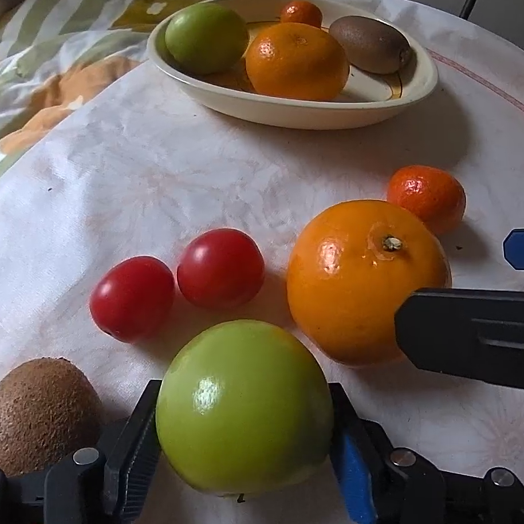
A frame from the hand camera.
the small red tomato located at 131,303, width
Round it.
0.03 metres
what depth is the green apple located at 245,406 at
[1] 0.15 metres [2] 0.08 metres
2
